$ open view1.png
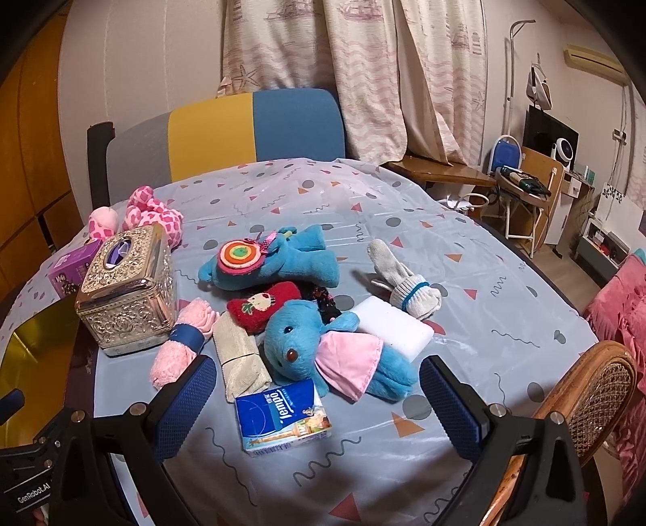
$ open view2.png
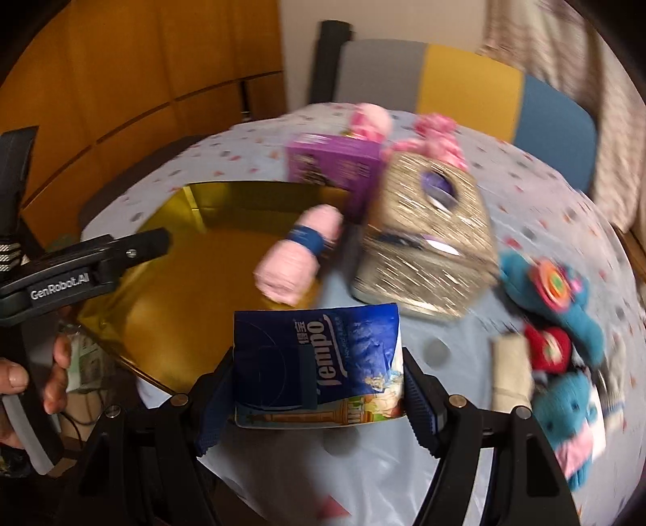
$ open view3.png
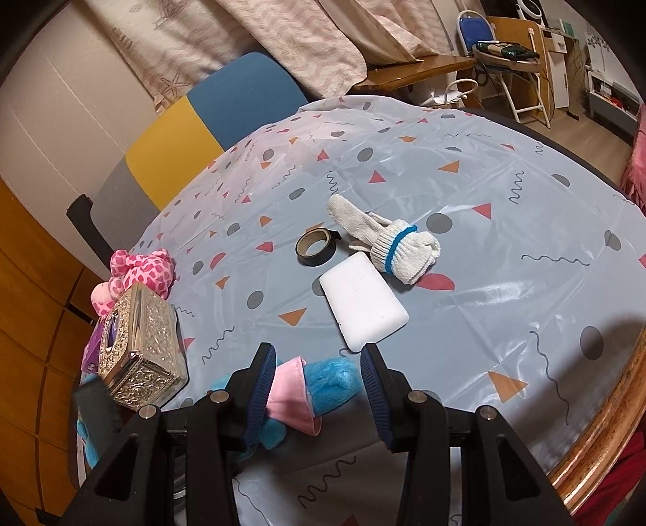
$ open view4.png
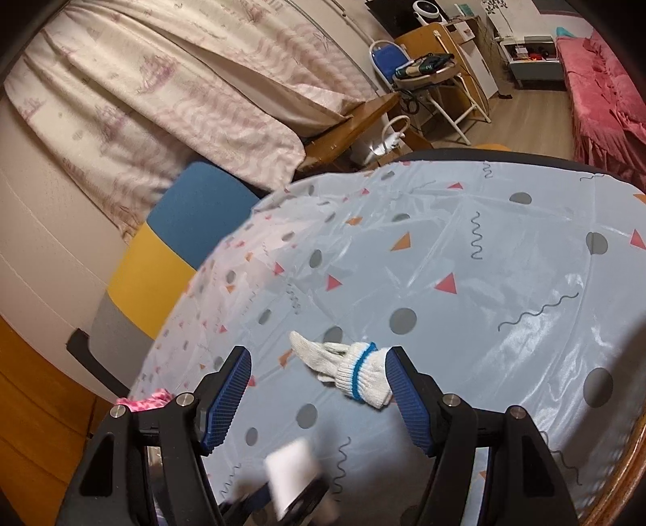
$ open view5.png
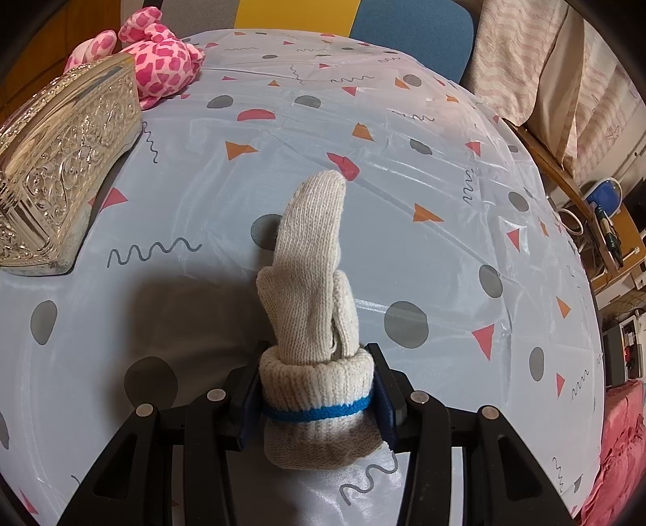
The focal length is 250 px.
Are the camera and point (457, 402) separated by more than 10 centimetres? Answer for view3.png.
Yes.
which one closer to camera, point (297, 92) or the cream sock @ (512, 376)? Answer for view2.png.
The cream sock @ (512, 376).
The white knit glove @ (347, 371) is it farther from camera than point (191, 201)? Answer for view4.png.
No.
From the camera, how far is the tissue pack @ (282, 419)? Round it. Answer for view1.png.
18 centimetres.
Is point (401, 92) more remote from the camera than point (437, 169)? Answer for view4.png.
Yes.
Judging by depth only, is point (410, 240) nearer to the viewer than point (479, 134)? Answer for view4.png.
Yes.
